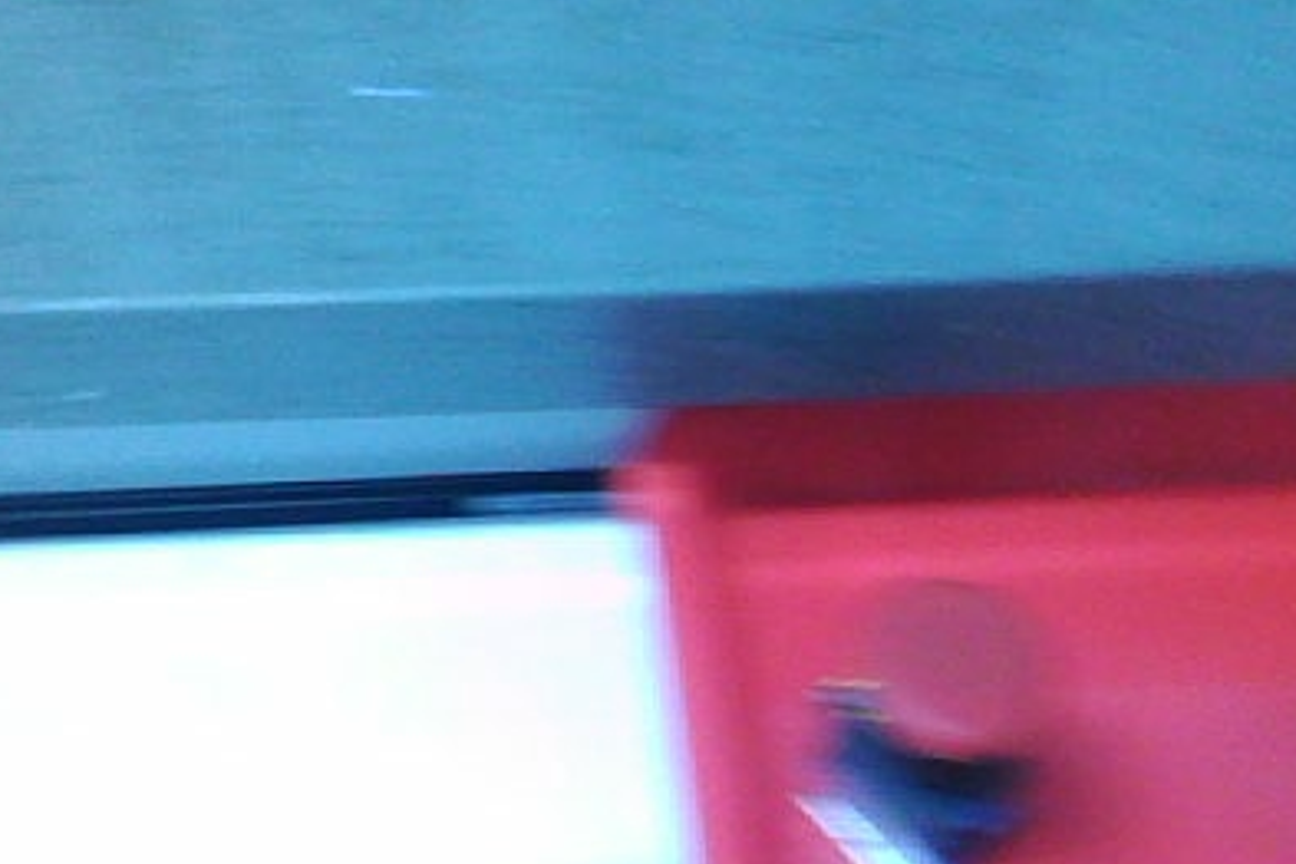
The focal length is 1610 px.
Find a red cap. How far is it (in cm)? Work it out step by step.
Pixel: (954, 654)
Opposite edges: (941, 756), (966, 583)
Size in pixels = √((966 − 941)² + (756 − 583)²) = 175 px
Physical size ≈ 3.6 cm
Distance = focal length × physical size ÷ size in pixels = 1610 × 3.6 ÷ 175 = 33.1 cm
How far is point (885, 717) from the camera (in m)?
0.312
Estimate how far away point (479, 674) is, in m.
0.398
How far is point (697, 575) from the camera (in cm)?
38.3
